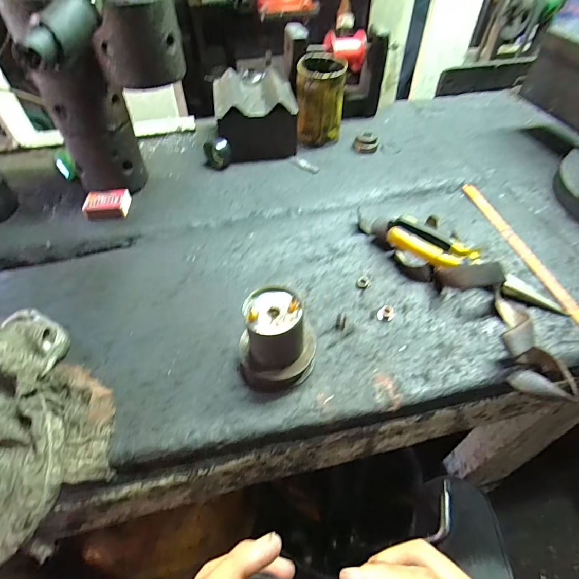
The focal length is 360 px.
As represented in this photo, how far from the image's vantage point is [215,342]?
37.6 cm

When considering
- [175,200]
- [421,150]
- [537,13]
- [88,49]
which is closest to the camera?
[88,49]

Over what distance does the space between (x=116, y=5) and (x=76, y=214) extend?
26.3 centimetres

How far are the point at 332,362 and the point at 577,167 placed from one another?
0.46 metres

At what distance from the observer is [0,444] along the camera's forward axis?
0.978ft

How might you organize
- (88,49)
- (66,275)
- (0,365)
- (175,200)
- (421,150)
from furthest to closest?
(421,150)
(175,200)
(66,275)
(88,49)
(0,365)

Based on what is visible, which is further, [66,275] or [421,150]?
[421,150]

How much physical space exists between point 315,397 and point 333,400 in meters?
0.02

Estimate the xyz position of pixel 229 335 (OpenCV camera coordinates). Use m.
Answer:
(-0.063, 0.048, 0.381)

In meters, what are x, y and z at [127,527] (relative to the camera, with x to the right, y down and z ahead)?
(-0.244, 0.358, 0.541)

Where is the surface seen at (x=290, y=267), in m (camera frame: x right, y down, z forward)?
(0.001, -0.026, 0.434)

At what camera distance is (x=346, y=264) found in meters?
0.44

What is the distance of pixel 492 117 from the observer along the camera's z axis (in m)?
0.70

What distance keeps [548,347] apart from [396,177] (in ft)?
1.03

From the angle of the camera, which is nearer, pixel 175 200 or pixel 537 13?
pixel 175 200

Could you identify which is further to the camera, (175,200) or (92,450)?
(175,200)

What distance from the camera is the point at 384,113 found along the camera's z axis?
0.69 metres

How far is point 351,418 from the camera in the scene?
1.053 feet

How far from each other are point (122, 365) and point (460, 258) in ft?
1.23

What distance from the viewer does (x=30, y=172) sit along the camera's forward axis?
21.46 inches

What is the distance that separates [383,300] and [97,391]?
0.30 m

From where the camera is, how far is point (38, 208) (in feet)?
1.64

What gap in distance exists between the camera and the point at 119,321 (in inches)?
15.60
